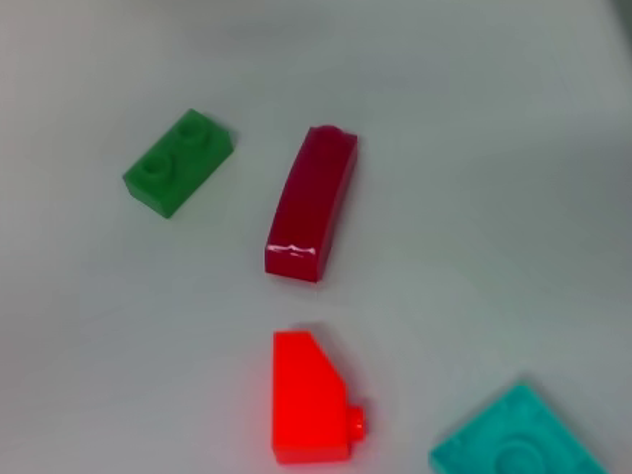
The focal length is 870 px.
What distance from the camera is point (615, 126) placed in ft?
0.885

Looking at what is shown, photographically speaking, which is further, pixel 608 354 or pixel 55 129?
pixel 55 129

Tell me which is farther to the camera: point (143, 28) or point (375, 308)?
point (143, 28)

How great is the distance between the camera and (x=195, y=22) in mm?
305

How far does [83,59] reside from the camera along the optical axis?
0.300 m

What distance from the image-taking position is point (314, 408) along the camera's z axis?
0.722 ft

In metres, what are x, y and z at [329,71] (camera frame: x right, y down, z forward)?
(0.004, -0.054, 0.290)

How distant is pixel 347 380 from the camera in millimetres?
236

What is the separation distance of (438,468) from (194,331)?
0.079m

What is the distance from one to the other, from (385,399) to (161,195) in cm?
8.9

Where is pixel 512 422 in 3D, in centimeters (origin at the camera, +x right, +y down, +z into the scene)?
(5.0, 4.7, 21.7)

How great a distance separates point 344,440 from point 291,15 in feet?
0.504

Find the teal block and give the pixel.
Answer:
[519,467]

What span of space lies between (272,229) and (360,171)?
0.127 feet

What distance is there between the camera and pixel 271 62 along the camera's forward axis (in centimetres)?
29.4

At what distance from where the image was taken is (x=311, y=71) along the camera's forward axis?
0.953 ft

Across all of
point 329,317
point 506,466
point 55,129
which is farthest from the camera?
point 55,129

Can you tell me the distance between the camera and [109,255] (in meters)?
0.262
